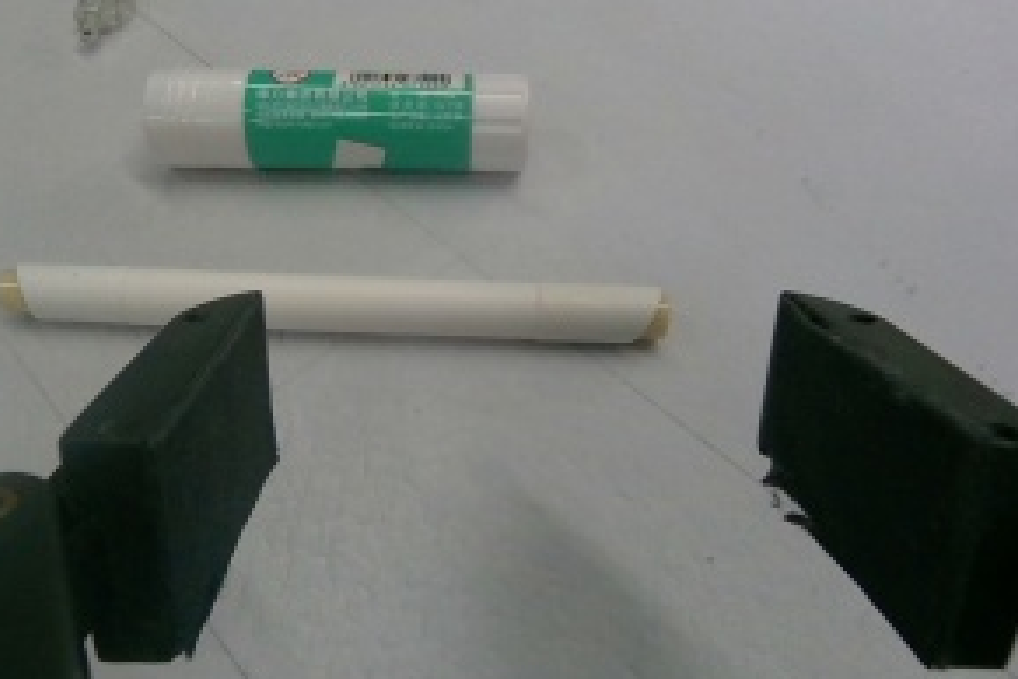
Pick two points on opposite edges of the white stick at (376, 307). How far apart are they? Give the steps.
Physical size ~ 14.8 cm
Edge pixels: (1, 293), (669, 318)
Size in pixels = sqrt((669 - 1)**2 + (318 - 293)**2) = 668 px
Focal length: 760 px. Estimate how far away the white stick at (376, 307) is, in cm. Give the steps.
Depth = focal length * physical size / size in pixels = 760 * 14.8 / 668 = 16.8 cm
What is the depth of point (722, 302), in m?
0.18
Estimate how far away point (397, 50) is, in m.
0.25
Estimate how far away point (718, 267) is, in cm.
18.8
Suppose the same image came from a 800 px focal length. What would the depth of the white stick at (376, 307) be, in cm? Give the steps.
Depth = focal length * physical size / size in pixels = 800 * 14.8 / 668 = 17.7 cm
